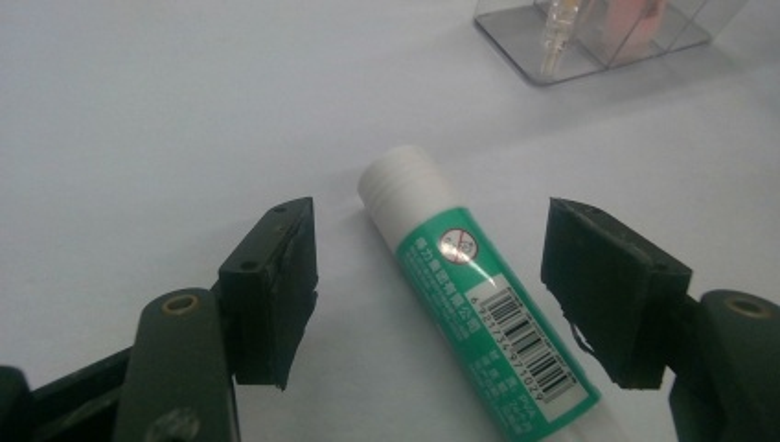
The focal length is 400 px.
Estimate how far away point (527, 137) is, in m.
0.164
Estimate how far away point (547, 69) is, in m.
0.175
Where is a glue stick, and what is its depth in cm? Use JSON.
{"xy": [523, 372], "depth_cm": 9.0}
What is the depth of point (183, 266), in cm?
11.9
